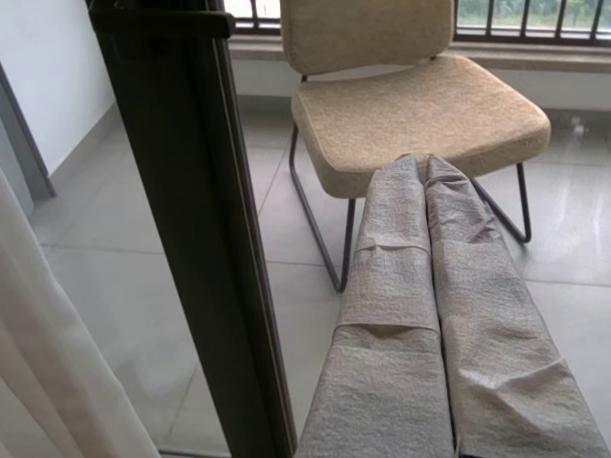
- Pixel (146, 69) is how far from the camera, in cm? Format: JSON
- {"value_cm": 52}
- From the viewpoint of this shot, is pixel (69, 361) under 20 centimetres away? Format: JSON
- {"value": false}
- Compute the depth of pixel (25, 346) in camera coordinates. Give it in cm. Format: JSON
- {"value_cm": 50}
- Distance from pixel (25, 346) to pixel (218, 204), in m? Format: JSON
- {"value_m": 0.21}
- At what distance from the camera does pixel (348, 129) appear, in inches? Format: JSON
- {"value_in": 57}
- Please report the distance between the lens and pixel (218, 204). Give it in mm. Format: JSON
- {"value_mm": 615}
